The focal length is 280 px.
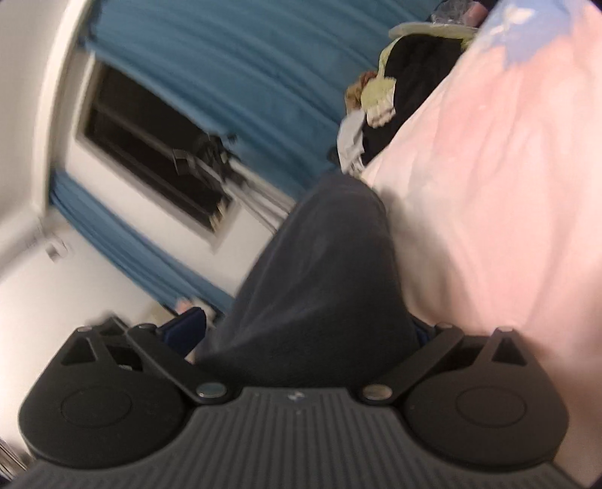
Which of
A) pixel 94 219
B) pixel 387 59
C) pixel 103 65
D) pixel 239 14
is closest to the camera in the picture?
pixel 387 59

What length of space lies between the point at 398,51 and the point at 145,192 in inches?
65.17

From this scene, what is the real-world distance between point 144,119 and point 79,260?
3.905 ft

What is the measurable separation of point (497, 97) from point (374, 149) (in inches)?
28.49

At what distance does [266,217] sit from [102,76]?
1.634 metres

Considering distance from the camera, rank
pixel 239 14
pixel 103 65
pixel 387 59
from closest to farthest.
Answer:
pixel 387 59
pixel 239 14
pixel 103 65

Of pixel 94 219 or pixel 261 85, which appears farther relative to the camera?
pixel 94 219

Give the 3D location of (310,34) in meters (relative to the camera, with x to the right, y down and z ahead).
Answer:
(0.062, -0.937, 0.998)

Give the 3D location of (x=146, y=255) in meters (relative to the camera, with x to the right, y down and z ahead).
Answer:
(-1.045, 0.073, 1.770)

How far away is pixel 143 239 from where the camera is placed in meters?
1.781

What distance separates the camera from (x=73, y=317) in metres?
1.428

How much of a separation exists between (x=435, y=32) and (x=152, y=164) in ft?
5.677

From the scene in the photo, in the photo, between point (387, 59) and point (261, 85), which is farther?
point (261, 85)

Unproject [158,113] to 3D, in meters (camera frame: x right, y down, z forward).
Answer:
(-0.837, -0.798, 1.430)

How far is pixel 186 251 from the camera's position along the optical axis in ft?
5.944

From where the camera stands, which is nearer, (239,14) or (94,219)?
(239,14)

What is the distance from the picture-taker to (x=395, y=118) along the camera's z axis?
71.6cm

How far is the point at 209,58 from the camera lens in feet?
3.585

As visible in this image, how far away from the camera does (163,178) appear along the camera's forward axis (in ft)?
5.536

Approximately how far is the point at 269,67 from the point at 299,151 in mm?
432

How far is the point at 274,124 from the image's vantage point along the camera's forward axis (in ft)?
4.055

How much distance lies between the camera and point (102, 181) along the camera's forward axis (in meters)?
1.651

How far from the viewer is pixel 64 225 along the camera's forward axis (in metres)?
1.771
